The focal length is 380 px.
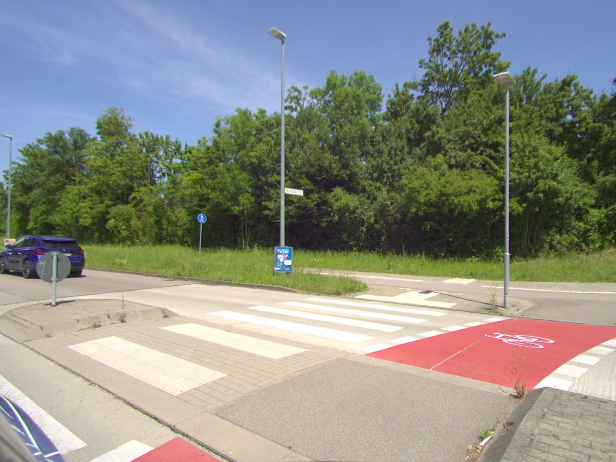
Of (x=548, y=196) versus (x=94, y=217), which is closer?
(x=548, y=196)

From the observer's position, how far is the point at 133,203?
4401 centimetres

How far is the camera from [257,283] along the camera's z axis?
1306 cm

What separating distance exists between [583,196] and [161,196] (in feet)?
118

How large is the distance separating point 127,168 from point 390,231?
108 feet

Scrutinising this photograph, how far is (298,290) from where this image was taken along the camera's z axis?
1173 centimetres

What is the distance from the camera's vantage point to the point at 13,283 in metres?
13.4

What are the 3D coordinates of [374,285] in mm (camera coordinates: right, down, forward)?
(2250, 1786, 12769)

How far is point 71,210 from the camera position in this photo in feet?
165

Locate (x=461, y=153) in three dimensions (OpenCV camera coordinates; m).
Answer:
(8.25, -4.05, 20.30)

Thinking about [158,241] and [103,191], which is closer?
[158,241]

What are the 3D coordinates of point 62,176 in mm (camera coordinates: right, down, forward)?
(-35467, -7634, 57328)

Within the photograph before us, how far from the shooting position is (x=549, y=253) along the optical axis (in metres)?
17.8

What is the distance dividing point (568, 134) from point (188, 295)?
2201 centimetres

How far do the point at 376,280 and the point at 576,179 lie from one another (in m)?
11.3

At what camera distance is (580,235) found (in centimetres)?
1754

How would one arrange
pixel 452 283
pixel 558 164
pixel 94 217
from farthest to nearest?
pixel 94 217
pixel 558 164
pixel 452 283

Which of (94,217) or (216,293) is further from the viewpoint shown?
(94,217)

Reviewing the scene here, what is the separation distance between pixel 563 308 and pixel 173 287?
11314mm

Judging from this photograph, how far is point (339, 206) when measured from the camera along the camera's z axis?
22.2m

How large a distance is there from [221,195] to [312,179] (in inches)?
398

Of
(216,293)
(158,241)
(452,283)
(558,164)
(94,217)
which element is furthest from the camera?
(94,217)

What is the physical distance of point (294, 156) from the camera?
26131 millimetres
